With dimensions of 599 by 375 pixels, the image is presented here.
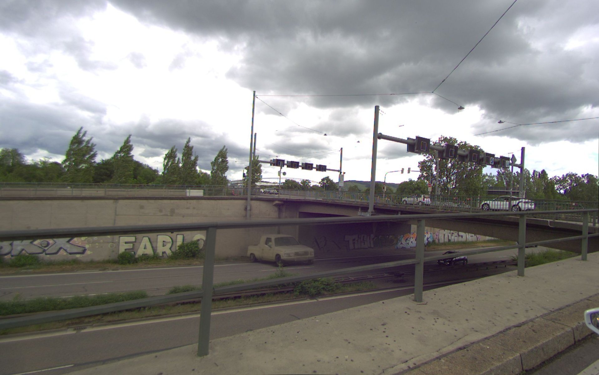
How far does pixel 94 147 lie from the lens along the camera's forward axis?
139 feet

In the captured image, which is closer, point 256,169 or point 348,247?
point 348,247

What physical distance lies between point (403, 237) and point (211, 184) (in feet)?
101

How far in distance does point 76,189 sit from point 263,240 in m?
20.5

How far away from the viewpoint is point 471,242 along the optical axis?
56441 millimetres

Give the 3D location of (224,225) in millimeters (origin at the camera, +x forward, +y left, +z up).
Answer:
(34072, 8544, -3780)

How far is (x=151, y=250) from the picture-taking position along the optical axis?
99.4 feet

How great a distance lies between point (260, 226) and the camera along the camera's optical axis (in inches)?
1428

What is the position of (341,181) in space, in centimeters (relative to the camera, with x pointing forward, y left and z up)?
(6430, -836, 168)

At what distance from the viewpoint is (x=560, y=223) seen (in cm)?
1436

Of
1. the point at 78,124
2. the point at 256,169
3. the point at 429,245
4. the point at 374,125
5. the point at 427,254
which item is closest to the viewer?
the point at 374,125

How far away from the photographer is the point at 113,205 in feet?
94.5

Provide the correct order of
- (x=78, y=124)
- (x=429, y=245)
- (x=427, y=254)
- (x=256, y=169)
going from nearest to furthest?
(x=78, y=124)
(x=427, y=254)
(x=429, y=245)
(x=256, y=169)

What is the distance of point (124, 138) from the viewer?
39.0m

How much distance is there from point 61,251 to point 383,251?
36.0m

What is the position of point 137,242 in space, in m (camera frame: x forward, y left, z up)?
(29.78, 15.93, -4.93)

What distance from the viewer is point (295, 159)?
57.9 meters

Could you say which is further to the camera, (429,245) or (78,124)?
(429,245)

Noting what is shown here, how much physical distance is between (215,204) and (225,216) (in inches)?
65.7

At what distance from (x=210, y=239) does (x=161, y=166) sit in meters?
14.6

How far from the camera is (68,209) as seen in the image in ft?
88.8

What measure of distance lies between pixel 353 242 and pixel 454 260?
42.5 ft

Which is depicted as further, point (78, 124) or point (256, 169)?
point (256, 169)
